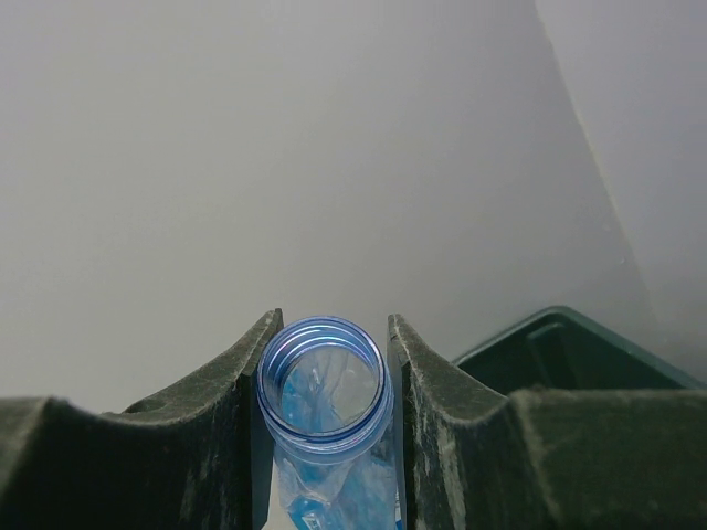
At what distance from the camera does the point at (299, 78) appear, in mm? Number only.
375
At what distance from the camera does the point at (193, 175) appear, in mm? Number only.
377
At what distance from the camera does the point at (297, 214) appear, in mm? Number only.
403
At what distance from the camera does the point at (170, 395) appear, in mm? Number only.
82
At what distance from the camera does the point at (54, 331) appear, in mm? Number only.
375
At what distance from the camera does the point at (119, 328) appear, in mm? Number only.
392
